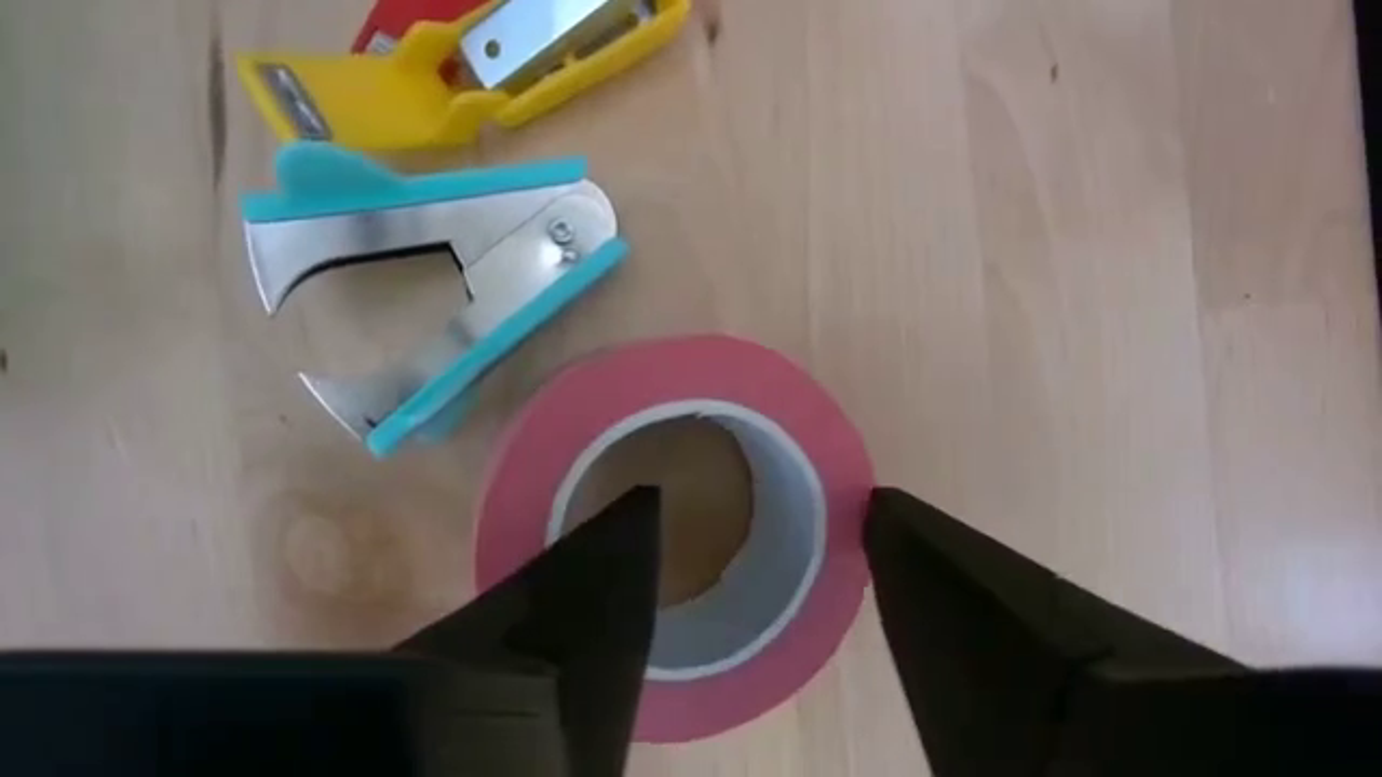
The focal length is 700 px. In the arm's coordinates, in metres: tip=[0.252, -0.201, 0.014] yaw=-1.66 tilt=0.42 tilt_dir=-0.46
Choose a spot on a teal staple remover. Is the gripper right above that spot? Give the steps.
Teal staple remover: at (519, 260)
Going straight down, the gripper lands at: (731, 501)
Gap right in the picture ≈ -0.039 m
Gap up in the picture ≈ 0.043 m
Picture right, in the arm's axes = (cos(yaw), sin(yaw)) = (cos(-1.66), sin(-1.66)) = (-0.089, -0.996)
Picture up, in the arm's axes = (-sin(yaw), cos(yaw)) = (0.996, -0.089)
Move = gap right × picture right + gap up × picture up = -0.039 × (-0.089, -0.996) + 0.043 × (0.996, -0.089) = (0.046, 0.035) m
Goal = tip + move = (0.252, -0.201) + (0.046, 0.035) = (0.298, -0.166) m
Length of the move = √(0.046² + 0.035²) = 0.058 m
Lined up (within 0.02 m)? 0.058 ≥ 0.02, so no
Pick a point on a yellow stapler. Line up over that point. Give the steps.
Yellow stapler: at (465, 52)
Going straight down, the gripper lands at: (731, 501)
Gap right in the picture ≈ -0.048 m
Gap up in the picture ≈ 0.077 m
Picture right, in the arm's axes = (cos(yaw), sin(yaw)) = (cos(-1.66), sin(-1.66)) = (-0.089, -0.996)
Picture up, in the arm's axes = (-sin(yaw), cos(yaw)) = (0.996, -0.089)
Move = gap right × picture right + gap up × picture up = -0.048 × (-0.089, -0.996) + 0.077 × (0.996, -0.089) = (0.081, 0.041) m
Goal = tip + move = (0.252, -0.201) + (0.081, 0.041) = (0.333, -0.160) m
Length of the move = √(0.081² + 0.041²) = 0.091 m
Lined up before the move (within 0.02 m)? 0.091 ≥ 0.02, so no
